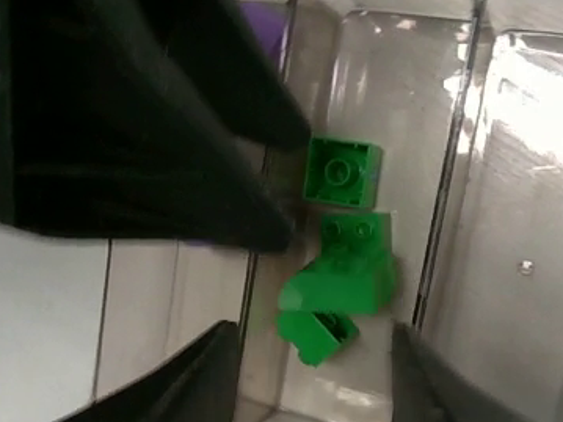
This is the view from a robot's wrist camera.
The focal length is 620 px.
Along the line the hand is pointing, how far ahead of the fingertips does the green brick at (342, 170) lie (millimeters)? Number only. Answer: 150
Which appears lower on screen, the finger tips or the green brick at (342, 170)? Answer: the finger tips
